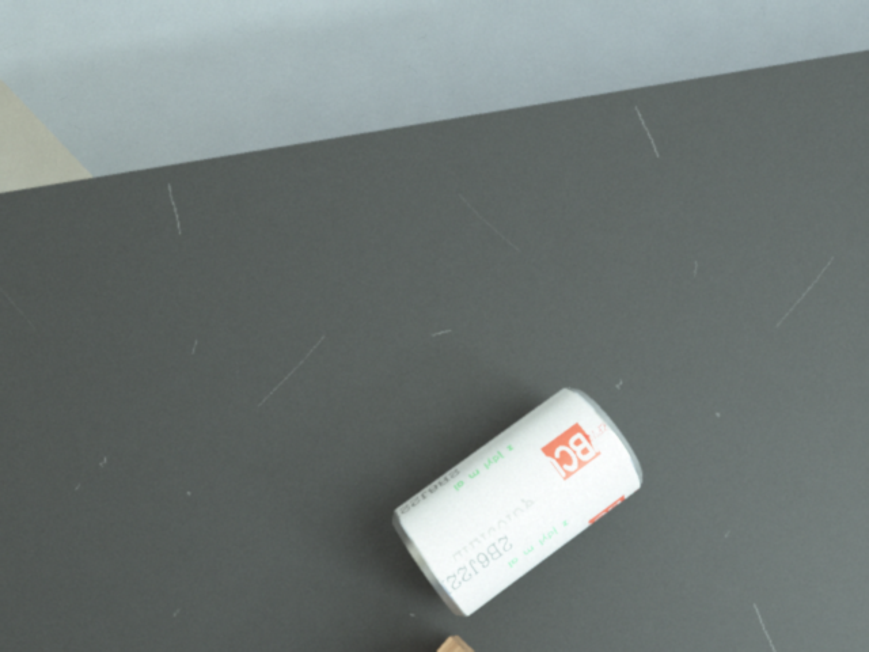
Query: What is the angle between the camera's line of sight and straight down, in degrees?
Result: 19 degrees.
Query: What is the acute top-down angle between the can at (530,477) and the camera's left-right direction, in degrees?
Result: 35 degrees.
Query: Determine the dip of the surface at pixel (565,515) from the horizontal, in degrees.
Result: 46 degrees.
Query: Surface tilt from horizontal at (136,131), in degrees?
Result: 90 degrees.
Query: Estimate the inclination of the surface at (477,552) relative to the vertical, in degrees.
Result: 67 degrees.
